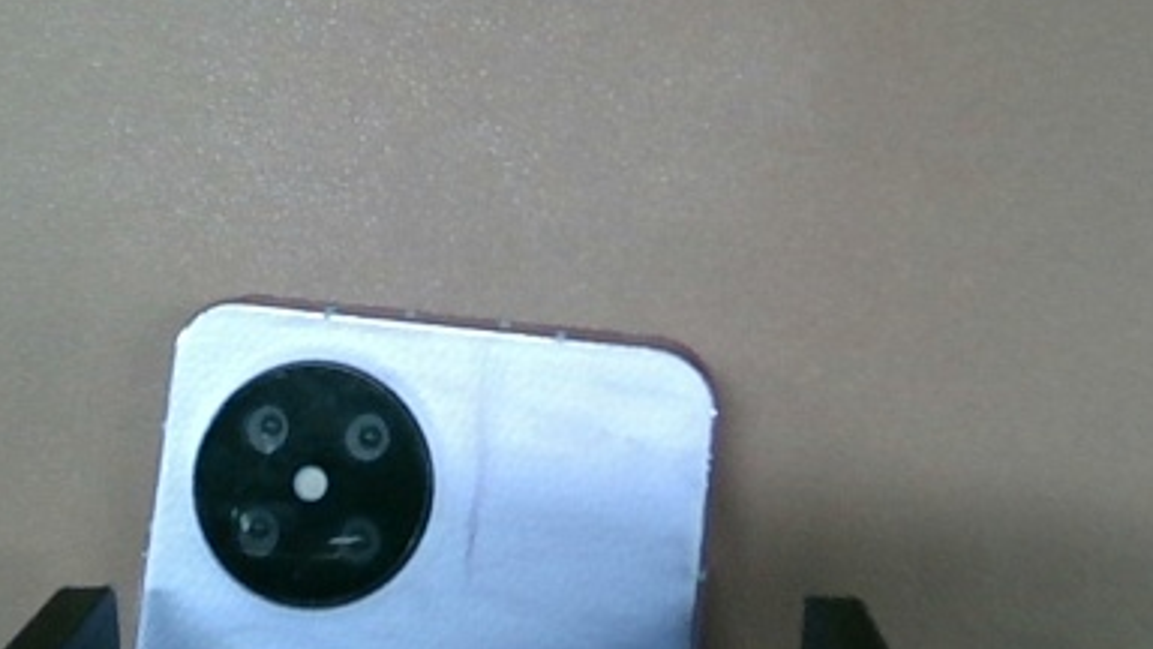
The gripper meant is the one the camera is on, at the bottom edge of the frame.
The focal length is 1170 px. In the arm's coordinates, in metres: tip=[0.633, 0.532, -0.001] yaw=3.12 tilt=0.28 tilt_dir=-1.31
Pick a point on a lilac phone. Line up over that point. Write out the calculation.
Lilac phone: at (436, 605)
Where the gripper would land: (471, 626)
Error right in the image ≈ -0.004 m
Error up in the image ≈ 0.004 m
Image right, in the arm's axes = (cos(yaw), sin(yaw)) = (cos(3.12), sin(3.12)) = (-1.000, 0.022)
Image up, in the arm's axes = (-sin(yaw), cos(yaw)) = (-0.022, -1.000)
Move = error right * image right + error up * image up = -0.004 * (-1.000, 0.022) + 0.004 * (-0.022, -1.000) = (0.004, -0.004) m
Goal = tip + move = (0.633, 0.532) + (0.004, -0.004) = (0.637, 0.528) m
Distance to move = sqrt(0.004^2 + (-0.004)^2) = 0.006 m
Lined up already (within 0.02 m)? 0.006 < 0.02, so yes
